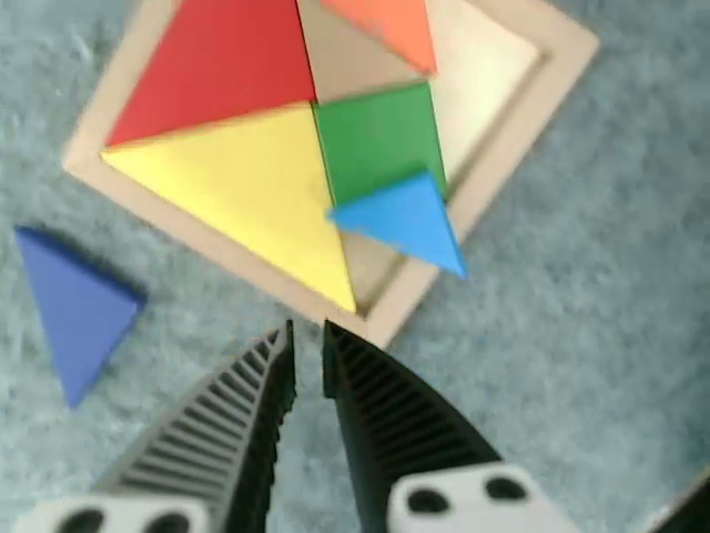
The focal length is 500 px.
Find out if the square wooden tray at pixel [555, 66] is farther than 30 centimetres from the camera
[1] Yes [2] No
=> [2] No
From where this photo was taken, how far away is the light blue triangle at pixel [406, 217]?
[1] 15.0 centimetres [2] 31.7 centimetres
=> [1] 15.0 centimetres
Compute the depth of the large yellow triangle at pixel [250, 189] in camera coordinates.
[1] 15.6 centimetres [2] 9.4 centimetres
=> [1] 15.6 centimetres
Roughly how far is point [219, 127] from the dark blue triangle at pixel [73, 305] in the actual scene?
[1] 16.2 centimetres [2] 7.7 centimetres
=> [2] 7.7 centimetres
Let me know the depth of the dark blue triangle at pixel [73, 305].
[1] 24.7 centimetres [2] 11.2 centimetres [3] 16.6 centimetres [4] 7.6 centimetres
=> [3] 16.6 centimetres
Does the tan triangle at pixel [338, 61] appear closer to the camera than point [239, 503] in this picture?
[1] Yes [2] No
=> [2] No
